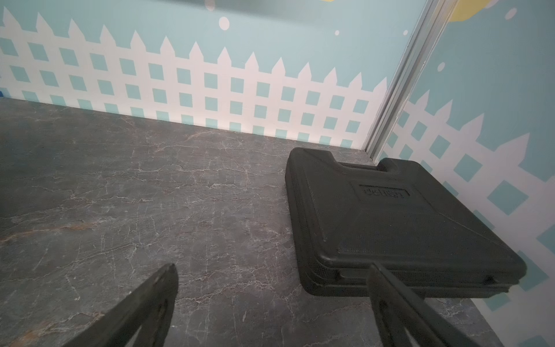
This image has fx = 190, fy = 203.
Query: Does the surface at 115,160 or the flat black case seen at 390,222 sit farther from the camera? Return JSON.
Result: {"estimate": "surface at 115,160"}
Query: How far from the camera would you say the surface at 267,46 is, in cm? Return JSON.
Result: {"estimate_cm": 40.8}
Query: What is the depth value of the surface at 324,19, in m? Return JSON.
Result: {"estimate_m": 0.386}
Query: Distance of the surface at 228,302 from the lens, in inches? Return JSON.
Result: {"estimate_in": 7.4}
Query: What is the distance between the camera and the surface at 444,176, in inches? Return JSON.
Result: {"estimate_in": 13.0}
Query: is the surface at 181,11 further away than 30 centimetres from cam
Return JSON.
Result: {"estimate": true}
